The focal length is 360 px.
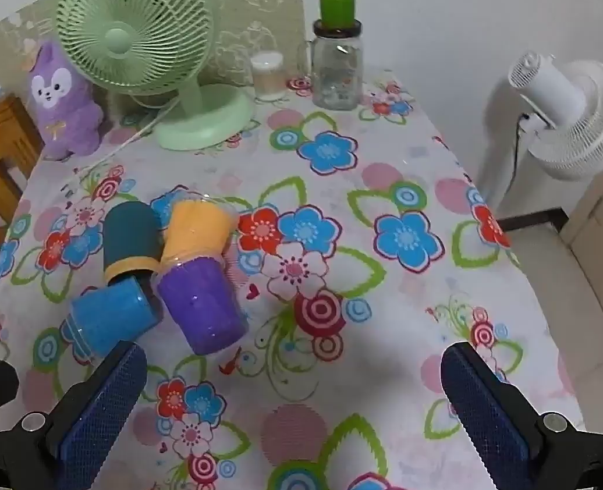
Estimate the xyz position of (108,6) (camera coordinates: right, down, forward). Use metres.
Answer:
(-0.209, -0.262, 0.286)

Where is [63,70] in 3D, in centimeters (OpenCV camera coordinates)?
(-39.0, -28.8, 44.3)

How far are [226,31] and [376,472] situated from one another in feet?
2.143

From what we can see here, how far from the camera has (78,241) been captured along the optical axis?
1.395 ft

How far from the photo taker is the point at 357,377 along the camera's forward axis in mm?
307

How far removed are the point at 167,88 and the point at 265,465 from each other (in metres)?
0.452

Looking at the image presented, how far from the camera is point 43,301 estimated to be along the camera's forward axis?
37.1cm

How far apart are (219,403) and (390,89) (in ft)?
1.831

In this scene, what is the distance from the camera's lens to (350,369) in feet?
1.026

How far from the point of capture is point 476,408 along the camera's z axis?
83 millimetres

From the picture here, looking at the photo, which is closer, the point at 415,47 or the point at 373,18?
the point at 373,18

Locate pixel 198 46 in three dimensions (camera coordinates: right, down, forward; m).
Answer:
(-0.119, -0.232, 0.363)

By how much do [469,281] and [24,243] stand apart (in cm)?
61.0

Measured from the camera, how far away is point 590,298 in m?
1.062

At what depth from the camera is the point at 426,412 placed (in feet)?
0.925

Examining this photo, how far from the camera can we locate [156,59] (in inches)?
13.84

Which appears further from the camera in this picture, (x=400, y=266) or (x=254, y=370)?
(x=400, y=266)

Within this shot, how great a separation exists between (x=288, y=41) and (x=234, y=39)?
0.321 ft

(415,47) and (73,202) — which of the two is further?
(415,47)

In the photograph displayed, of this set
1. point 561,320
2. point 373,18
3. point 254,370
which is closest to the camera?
point 254,370

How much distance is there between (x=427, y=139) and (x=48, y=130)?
2.050 feet

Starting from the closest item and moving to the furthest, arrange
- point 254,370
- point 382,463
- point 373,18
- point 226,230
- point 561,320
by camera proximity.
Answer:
point 382,463 < point 254,370 < point 226,230 < point 373,18 < point 561,320

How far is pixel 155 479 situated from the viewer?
25.5 cm
